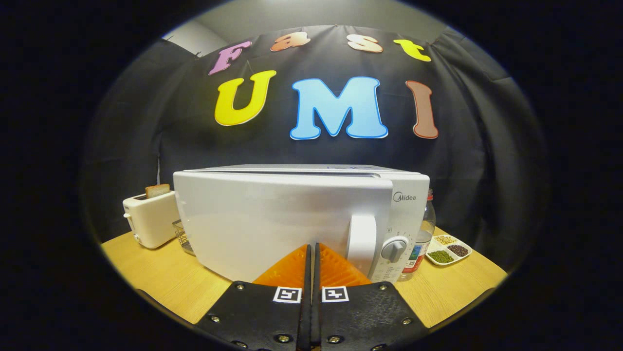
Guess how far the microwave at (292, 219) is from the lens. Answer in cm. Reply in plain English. From the viewpoint of this photo, the microwave at (292, 219) is 13.6 cm away.
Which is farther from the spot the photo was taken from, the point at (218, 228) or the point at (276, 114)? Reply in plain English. When the point at (218, 228) and the point at (276, 114) are compared by camera distance, the farther is the point at (276, 114).
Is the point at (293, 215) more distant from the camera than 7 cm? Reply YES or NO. YES.
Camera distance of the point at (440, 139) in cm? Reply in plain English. The point at (440, 139) appears at a camera distance of 48.4 cm.
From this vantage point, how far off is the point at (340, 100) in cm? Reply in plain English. The camera's distance to the point at (340, 100) comes out to 50.1 cm.
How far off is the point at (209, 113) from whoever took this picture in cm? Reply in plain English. In camera coordinates, the point at (209, 113) has a depth of 55.8 cm.
